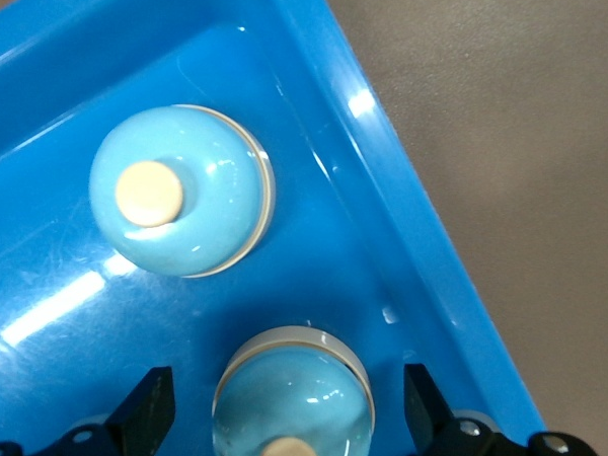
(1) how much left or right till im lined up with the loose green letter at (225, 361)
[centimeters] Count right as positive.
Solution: not in view
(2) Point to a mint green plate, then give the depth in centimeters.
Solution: mint green plate not found
